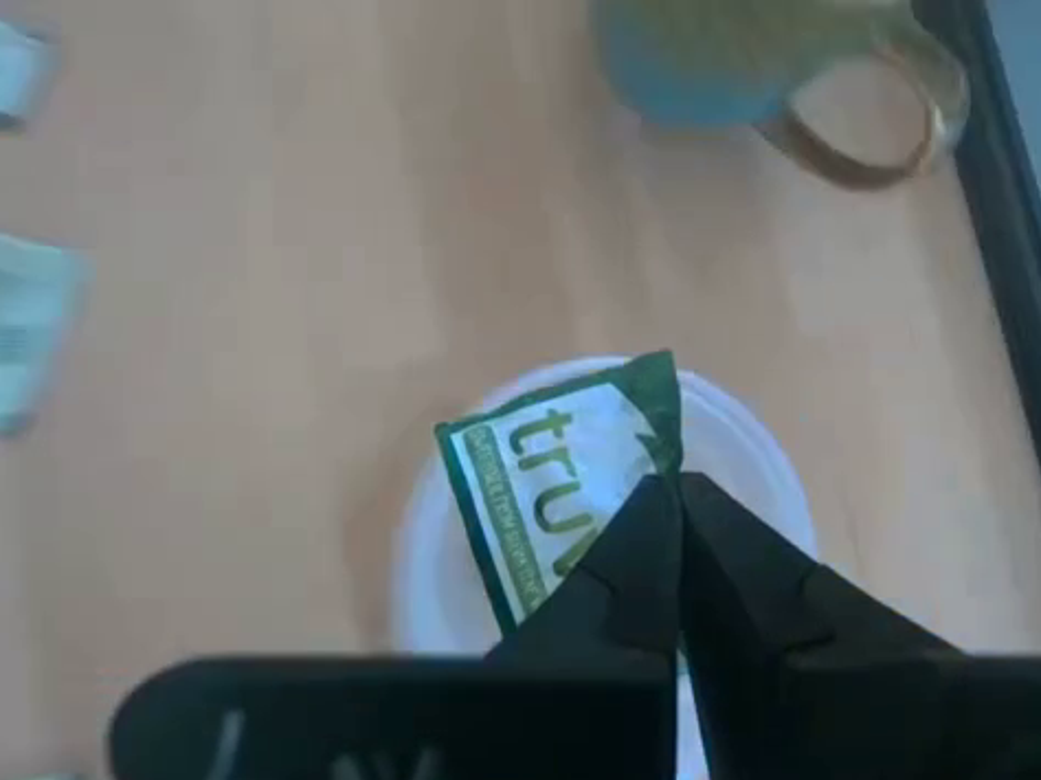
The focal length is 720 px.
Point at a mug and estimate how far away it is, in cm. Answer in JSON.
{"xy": [712, 62], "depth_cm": 22.0}
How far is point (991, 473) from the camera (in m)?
0.307
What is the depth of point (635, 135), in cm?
28.3
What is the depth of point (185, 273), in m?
0.235
